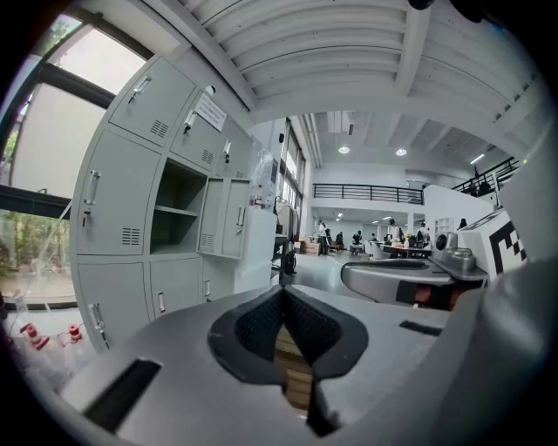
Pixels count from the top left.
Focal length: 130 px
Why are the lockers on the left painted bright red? They aren't red; the lockers are a pale grey.
Checking: how far is the spot at [340, 214] from the door at [221, 229]? Give it in metres. No need to be exact. Tell me briefly. Roughly 6.8 m in a straight line.
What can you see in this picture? There are grey metal lockers, large windows, a railed upper level, people in the background and parts of a gripper up close.
Please tell me whether the spot at [309, 275] or the spot at [330, 138] is farther from the camera. Answer in a sentence. The spot at [330, 138] is deeper.
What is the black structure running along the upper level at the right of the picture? A railing
Distance of the door at [221, 229] from camera < 1 m? yes
I'm checking: the spot at [386, 179] further than 10 m from the camera? no
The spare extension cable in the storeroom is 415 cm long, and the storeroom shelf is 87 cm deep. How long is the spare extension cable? 415 cm
